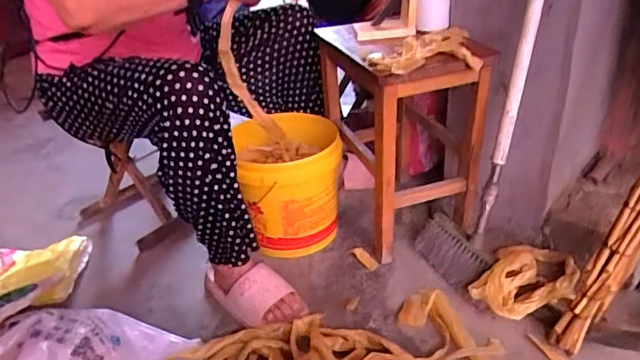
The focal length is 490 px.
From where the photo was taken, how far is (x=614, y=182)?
3.453 feet

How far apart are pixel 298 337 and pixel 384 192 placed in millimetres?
301

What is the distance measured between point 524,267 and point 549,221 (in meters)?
0.140

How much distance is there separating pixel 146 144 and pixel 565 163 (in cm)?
91.0

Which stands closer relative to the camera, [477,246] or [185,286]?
[477,246]

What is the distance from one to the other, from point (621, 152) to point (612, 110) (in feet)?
0.310

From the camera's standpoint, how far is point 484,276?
34.97 inches

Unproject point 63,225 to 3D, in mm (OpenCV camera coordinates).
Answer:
(-647, 116, 1236)

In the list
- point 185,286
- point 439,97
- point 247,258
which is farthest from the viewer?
point 439,97

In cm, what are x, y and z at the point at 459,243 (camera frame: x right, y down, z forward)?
(27.6, 12.6, 96.6)

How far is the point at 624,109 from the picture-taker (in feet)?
3.469

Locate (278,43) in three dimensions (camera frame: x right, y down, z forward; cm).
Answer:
(-9.3, -30.4, 109.1)

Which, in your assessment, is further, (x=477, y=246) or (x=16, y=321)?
(x=477, y=246)

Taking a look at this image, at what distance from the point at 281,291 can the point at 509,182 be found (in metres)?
0.551

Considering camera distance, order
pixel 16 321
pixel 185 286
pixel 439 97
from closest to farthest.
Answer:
1. pixel 16 321
2. pixel 185 286
3. pixel 439 97

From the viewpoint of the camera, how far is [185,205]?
33.30 inches

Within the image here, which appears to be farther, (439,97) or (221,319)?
(439,97)

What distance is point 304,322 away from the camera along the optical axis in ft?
2.789

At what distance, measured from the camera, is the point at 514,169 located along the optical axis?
1.059 metres

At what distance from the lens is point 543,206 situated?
1.041 metres

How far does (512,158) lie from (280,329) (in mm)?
602

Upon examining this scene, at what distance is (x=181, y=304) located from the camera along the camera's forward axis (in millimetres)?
1001

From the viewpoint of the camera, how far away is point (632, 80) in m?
1.013
